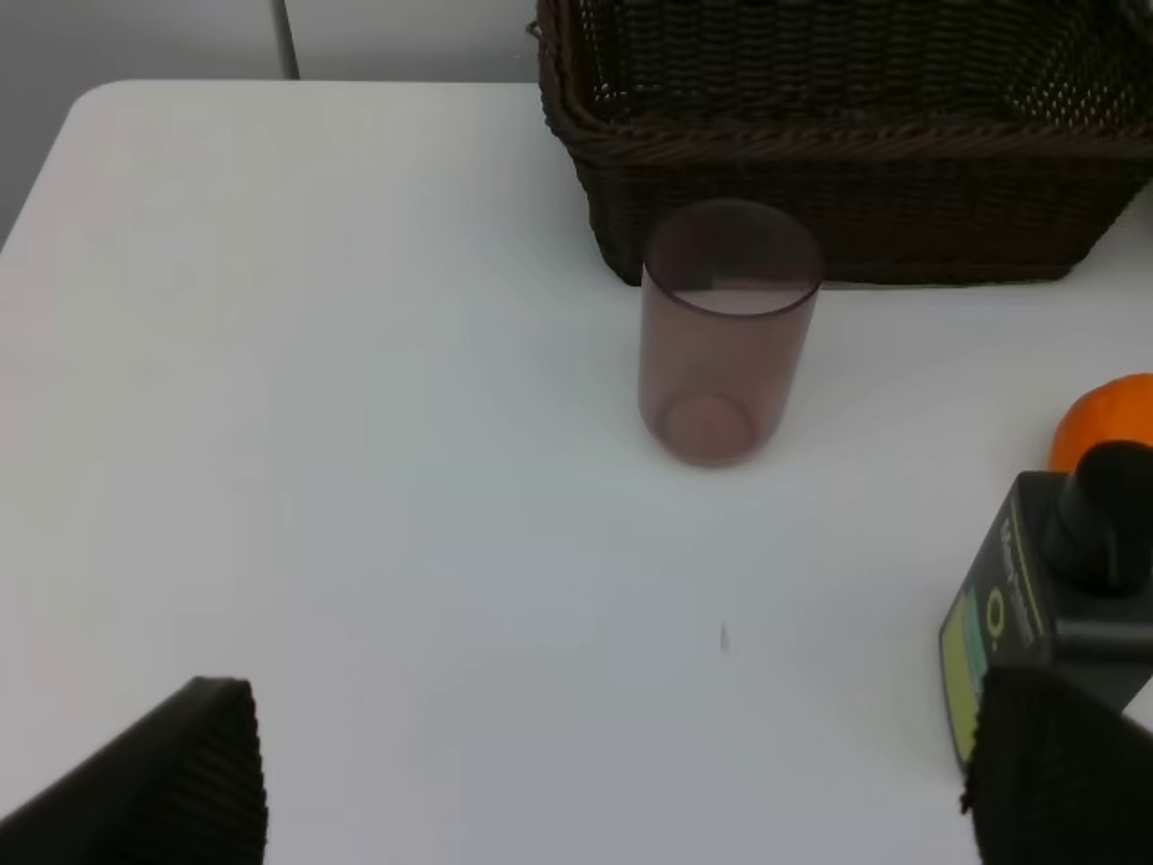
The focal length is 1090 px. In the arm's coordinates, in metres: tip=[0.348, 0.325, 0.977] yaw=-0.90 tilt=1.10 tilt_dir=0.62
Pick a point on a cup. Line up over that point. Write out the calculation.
Cup: at (725, 332)
Spot straight below the gripper: below the picture
Error right in the picture ≈ 0.065 m
Error up in the picture ≈ 0.229 m
Picture right, in the arm's axes = (cos(yaw), sin(yaw)) = (cos(-0.90), sin(-0.90)) = (0.622, -0.783)
Picture up, in the arm's axes = (-sin(yaw), cos(yaw)) = (0.783, 0.622)
Move = error right × picture right + error up × picture up = 0.065 × (0.622, -0.783) + 0.229 × (0.783, 0.622) = (0.220, 0.092) m
Goal = tip + move = (0.348, 0.325) + (0.220, 0.092) = (0.568, 0.417) m
Length of the move = √(0.220² + 0.092²) = 0.238 m
Lined up before the move (within 0.02 m)? 0.238 ≥ 0.02, so no
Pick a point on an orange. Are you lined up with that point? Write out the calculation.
Orange: at (1108, 424)
Spot straight below the gripper: below the picture
Error right in the picture ≈ 0.222 m
Error up in the picture ≈ 0.223 m
Picture right, in the arm's axes = (cos(yaw), sin(yaw)) = (cos(-0.90), sin(-0.90)) = (0.622, -0.783)
Picture up, in the arm's axes = (-sin(yaw), cos(yaw)) = (0.783, 0.622)
Move = error right × picture right + error up × picture up = 0.222 × (0.622, -0.783) + 0.223 × (0.783, 0.622) = (0.313, -0.035) m
Goal = tip + move = (0.348, 0.325) + (0.313, -0.035) = (0.661, 0.290) m
Length of the move = √(0.313² + (-0.035)²) = 0.315 m
Lined up (within 0.02 m)? 0.315 ≥ 0.02, so no
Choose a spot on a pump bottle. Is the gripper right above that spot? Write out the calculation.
Pump bottle: at (1054, 615)
Spot straight below the gripper: below the picture
Error right in the picture ≈ 0.141 m
Error up in the picture ≈ 0.101 m
Picture right, in the arm's axes = (cos(yaw), sin(yaw)) = (cos(-0.90), sin(-0.90)) = (0.622, -0.783)
Picture up, in the arm's axes = (-sin(yaw), cos(yaw)) = (0.783, 0.622)
Move = error right × picture right + error up × picture up = 0.141 × (0.622, -0.783) + 0.101 × (0.783, 0.622) = (0.167, -0.048) m
Goal = tip + move = (0.348, 0.325) + (0.167, -0.048) = (0.515, 0.277) m
Length of the move = √(0.167² + (-0.048)²) = 0.174 m
Lined up (within 0.02 m)? 0.174 ≥ 0.02, so no
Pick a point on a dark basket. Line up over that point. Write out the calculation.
Dark basket: at (847, 163)
Spot straight below the gripper: below the picture
Error right in the picture ≈ 0.126 m
Error up in the picture ≈ 0.333 m
Picture right, in the arm's axes = (cos(yaw), sin(yaw)) = (cos(-0.90), sin(-0.90)) = (0.622, -0.783)
Picture up, in the arm's axes = (-sin(yaw), cos(yaw)) = (0.783, 0.622)
Move = error right × picture right + error up × picture up = 0.126 × (0.622, -0.783) + 0.333 × (0.783, 0.622) = (0.339, 0.108) m
Goal = tip + move = (0.348, 0.325) + (0.339, 0.108) = (0.687, 0.433) m
Length of the move = √(0.339² + 0.108²) = 0.356 m
Lined up before the move (within 0.02 m)? 0.356 ≥ 0.02, so no
